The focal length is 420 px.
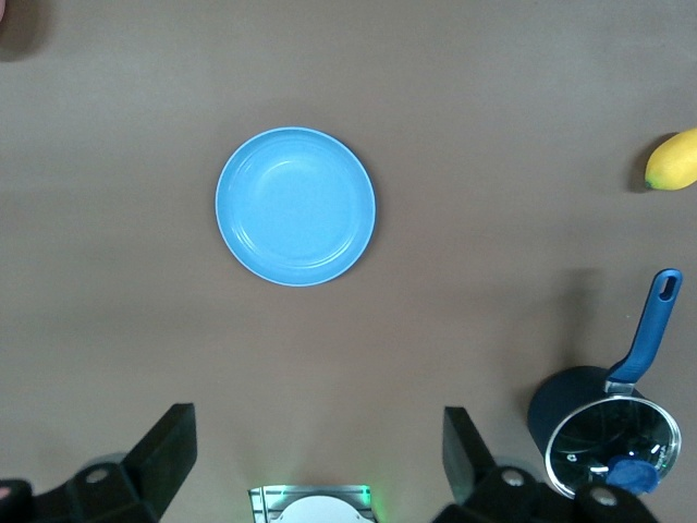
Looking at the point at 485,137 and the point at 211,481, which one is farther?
the point at 211,481

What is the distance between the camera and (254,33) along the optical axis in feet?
1.605

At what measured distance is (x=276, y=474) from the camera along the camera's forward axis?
0.677m

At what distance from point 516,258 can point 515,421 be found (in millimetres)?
259

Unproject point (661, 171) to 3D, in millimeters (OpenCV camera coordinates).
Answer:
(367, -108, 493)

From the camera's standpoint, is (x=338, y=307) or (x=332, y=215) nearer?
(x=332, y=215)

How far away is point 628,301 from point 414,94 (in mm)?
406

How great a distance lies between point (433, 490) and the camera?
2.232 ft

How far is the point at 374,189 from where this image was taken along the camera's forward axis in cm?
54.0

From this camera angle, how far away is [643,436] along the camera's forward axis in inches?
22.24

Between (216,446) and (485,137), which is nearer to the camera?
(485,137)

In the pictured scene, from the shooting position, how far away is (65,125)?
1.720ft

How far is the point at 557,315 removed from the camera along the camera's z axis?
1.920 feet

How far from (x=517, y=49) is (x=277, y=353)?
50.2cm

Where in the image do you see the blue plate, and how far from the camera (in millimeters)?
[294,206], 542 millimeters

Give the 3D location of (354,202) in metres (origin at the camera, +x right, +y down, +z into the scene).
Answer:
(0.004, -0.077, 0.536)

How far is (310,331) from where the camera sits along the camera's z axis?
60.1cm

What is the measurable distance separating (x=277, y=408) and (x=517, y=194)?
0.460m
